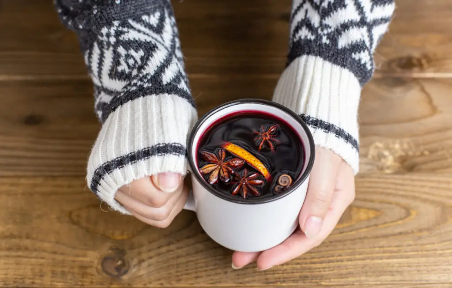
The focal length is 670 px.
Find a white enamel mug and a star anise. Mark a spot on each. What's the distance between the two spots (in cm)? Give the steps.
White enamel mug: pixel (255, 211), depth ~ 43.6 cm
Star anise: pixel (219, 166), depth ~ 45.0 cm
Offset in the image plane ~ 3.8 cm
Depth offset = 45.0 - 43.6 = 1.4 cm
Distance = sqrt(offset in the image plane**2 + depth offset**2) = sqrt(3.8**2 + 1.4**2) = 4.0 cm
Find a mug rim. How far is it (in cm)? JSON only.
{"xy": [251, 200], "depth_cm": 42.5}
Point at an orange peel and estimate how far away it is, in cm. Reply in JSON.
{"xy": [247, 158], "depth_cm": 45.4}
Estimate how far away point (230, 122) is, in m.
0.469
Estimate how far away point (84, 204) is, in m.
0.558
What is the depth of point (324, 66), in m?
0.546
